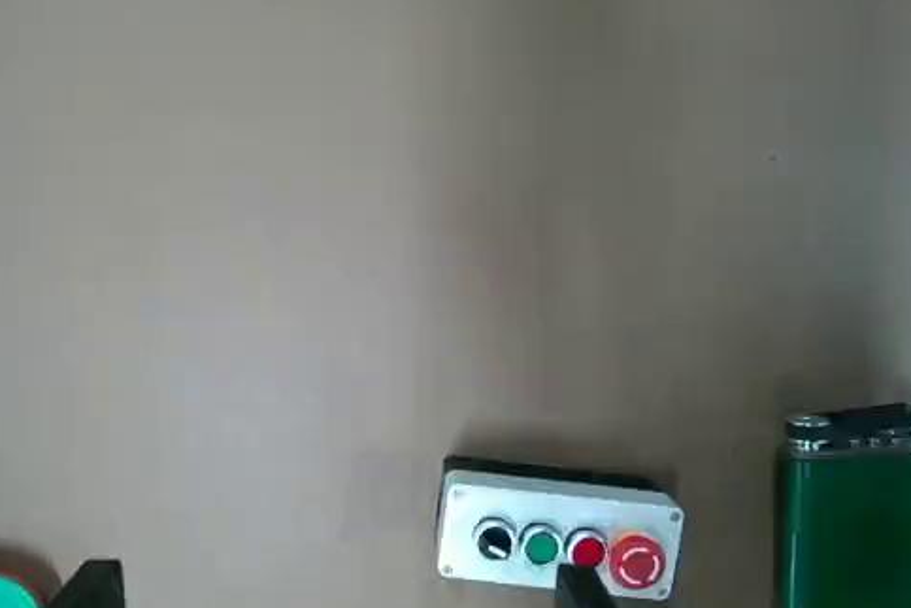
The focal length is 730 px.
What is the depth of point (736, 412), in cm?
57.7
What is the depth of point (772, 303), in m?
0.565
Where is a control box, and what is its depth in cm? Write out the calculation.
Position in the image: (513, 520)
Edges: (437, 516), (679, 541)
Apparent size = √((679 − 437)² + (541 − 516)²) = 243 px
Physical size ≈ 17.4 cm
Distance from the camera = focal length × physical size ÷ apparent size = 730 × 17.4 ÷ 243 = 52.3 cm
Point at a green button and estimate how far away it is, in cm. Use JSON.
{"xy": [542, 548], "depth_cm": 51.5}
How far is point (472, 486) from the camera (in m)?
0.523
